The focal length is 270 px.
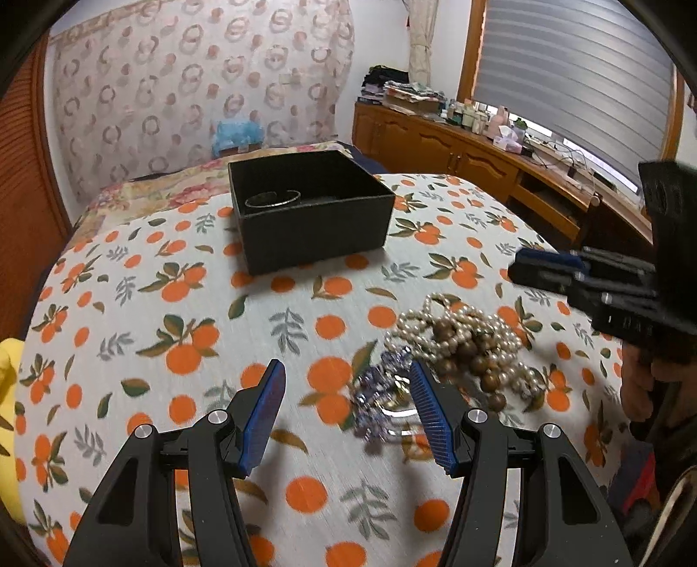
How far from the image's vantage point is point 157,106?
110.9cm

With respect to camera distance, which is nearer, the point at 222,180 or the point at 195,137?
the point at 222,180

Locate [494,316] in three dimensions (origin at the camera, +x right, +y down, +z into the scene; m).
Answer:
(0.117, 0.016, 0.193)

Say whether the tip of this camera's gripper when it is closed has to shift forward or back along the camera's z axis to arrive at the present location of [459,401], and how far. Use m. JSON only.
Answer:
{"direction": "back", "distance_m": 0.045}

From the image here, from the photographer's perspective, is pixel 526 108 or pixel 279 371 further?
pixel 526 108

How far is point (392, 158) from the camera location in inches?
68.47

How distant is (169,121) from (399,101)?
1.604 meters

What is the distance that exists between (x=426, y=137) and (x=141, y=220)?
1.629 m

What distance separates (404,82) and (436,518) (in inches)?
91.64

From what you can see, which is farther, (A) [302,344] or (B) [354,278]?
(B) [354,278]

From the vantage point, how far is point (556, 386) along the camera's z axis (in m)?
0.162

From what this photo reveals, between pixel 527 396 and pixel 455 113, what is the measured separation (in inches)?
76.55

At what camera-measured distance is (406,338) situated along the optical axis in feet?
0.594

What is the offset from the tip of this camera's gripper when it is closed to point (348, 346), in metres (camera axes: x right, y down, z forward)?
(0.000, -0.003, 0.043)

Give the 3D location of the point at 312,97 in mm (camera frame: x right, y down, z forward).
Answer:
(-280, -1516, 1622)

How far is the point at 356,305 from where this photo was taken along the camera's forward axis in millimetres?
199

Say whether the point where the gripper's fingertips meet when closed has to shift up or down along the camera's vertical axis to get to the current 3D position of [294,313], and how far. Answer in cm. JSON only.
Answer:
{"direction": "up", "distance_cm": 2.3}

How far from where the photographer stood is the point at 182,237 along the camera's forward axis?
23.4 centimetres

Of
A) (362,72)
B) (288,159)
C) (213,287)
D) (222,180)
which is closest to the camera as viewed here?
(213,287)

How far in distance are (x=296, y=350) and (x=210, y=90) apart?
2044 mm

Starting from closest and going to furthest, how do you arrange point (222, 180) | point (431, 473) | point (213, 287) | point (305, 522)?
point (305, 522) → point (431, 473) → point (213, 287) → point (222, 180)

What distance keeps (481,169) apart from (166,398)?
1496mm

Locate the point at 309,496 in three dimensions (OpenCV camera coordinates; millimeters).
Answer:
(-20, 101, 107)

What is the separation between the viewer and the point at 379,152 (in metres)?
1.845

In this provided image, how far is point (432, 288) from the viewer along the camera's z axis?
0.727 feet

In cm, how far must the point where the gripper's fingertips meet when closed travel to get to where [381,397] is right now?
3.2

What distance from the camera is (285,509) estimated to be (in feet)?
0.331
